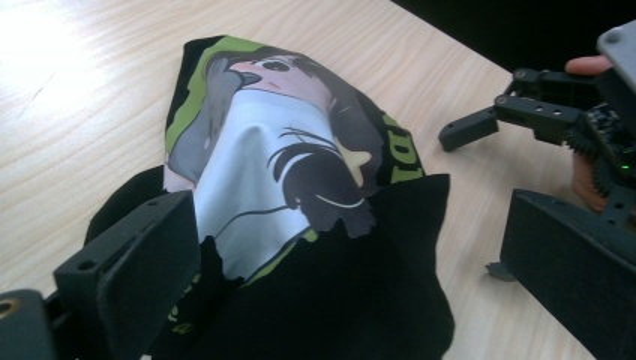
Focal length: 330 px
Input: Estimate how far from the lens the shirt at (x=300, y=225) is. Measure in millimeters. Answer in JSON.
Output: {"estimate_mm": 103}
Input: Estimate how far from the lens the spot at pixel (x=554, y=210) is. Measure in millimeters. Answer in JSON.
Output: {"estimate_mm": 77}
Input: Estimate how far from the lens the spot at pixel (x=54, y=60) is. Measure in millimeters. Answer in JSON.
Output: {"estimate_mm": 212}
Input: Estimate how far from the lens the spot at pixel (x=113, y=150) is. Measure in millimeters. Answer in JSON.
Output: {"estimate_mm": 188}
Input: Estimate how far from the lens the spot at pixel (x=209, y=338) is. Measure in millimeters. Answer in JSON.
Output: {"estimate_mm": 114}
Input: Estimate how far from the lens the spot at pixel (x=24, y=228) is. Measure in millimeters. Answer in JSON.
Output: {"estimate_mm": 156}
